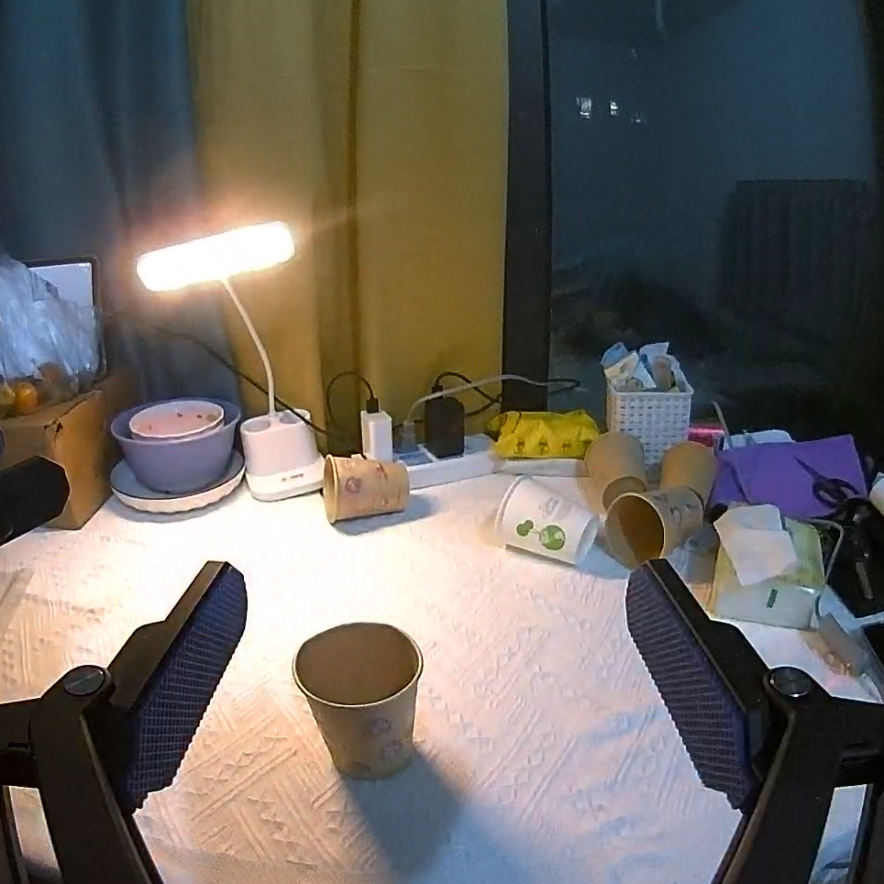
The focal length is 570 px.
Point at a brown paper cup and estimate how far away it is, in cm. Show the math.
Location: (359, 487)
Opposite edges: (364, 516), (366, 459)
Apparent size = sqrt((366 - 364)^2 + (516 - 459)^2) = 57 px
Physical size: about 6.1 cm
Depth = focal length * physical size / apparent size = 570 * 6.1 / 57 = 61.0 cm
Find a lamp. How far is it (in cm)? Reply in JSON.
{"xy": [283, 461], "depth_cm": 68.2}
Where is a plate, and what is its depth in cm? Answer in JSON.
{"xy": [130, 491], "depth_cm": 60.0}
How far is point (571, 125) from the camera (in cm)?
67.8
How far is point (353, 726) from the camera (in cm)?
26.5
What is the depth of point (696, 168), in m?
0.74
